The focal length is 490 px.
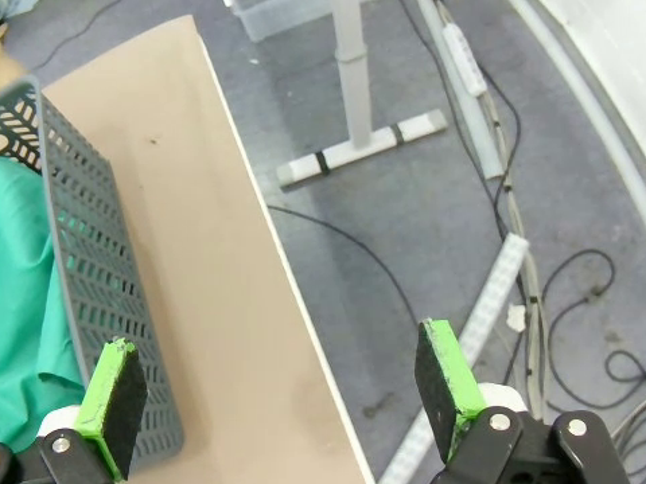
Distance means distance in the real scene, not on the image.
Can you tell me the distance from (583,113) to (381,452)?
113.3 cm

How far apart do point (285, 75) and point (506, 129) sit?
70.0 cm

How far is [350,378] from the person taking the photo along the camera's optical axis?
1.215m

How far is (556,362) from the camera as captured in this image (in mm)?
1143

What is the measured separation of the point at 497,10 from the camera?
57.52 inches

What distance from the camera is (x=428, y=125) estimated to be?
4.445 ft

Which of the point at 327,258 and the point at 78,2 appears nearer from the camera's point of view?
the point at 327,258

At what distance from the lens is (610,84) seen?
1.219 metres

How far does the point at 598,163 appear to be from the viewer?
1273 millimetres

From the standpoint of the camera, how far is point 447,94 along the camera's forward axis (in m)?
1.402

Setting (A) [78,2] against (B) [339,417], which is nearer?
(B) [339,417]

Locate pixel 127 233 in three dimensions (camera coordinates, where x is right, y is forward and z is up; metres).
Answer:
(-0.167, 0.396, 0.007)

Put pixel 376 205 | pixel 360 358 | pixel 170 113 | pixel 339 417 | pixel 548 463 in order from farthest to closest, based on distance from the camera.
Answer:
pixel 376 205 > pixel 360 358 > pixel 170 113 > pixel 339 417 > pixel 548 463

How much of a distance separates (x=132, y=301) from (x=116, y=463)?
0.264 meters

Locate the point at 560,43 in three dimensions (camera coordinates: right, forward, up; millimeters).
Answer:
(778, 1368, 631)

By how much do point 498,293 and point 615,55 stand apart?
74.7cm

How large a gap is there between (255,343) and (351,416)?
0.918 m

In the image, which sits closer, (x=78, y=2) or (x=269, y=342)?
(x=269, y=342)

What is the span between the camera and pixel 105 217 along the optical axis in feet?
1.171

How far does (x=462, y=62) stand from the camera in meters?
1.384

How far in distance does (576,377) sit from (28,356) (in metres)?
1.233

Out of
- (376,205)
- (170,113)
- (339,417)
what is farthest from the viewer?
(376,205)

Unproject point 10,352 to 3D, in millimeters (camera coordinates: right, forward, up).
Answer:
(-198, 263, -72)
